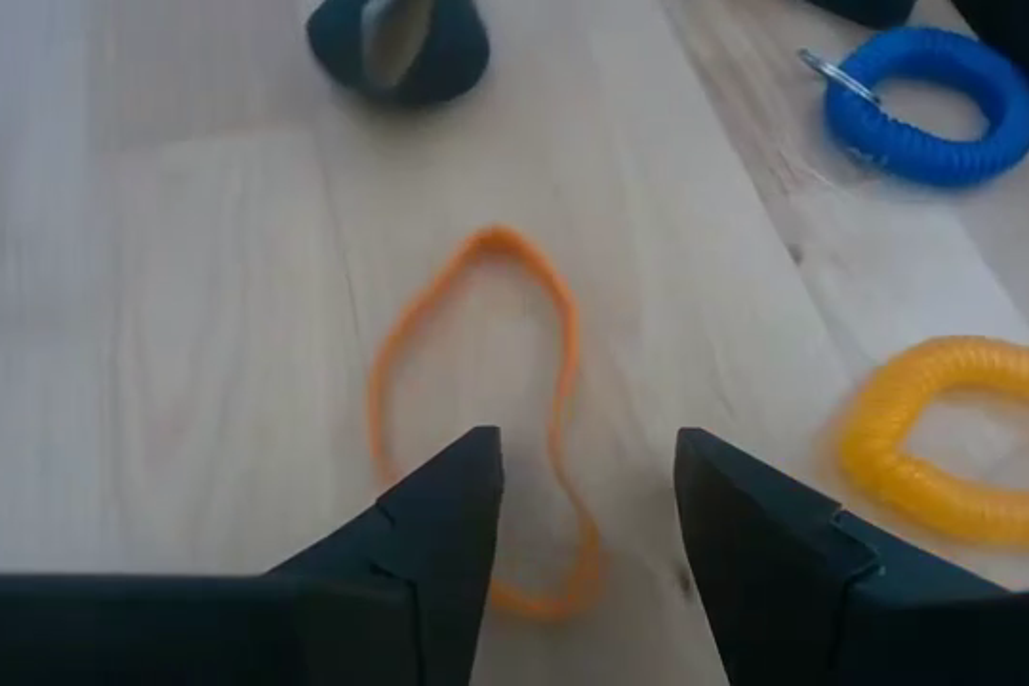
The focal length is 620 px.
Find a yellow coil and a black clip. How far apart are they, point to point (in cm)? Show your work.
Yellow coil: pixel (980, 439), depth ~ 12.2 cm
Black clip: pixel (399, 44), depth ~ 13.0 cm
Offset across the image ~ 14.4 cm
Depth offset = 13.0 - 12.2 = 0.8 cm
Total distance = sqrt(offset across the image**2 + depth offset**2) = sqrt(14.4**2 + 0.8**2) = 14.4 cm
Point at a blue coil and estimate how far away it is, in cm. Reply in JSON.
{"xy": [923, 103], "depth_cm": 15.9}
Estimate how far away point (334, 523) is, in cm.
10.3
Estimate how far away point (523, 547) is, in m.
0.105
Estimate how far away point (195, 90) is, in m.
0.135
